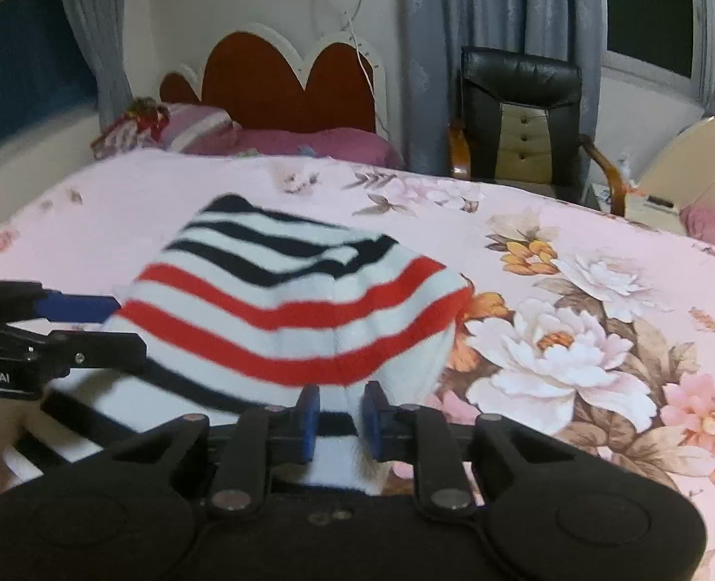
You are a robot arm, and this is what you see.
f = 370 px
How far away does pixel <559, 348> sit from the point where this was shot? About 242 mm.
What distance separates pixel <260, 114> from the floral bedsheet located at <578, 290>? Best guess: 1748 mm.
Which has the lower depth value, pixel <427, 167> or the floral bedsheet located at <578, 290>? Going with the floral bedsheet located at <578, 290>.
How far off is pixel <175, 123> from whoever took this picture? Its depth is about 1341 mm.
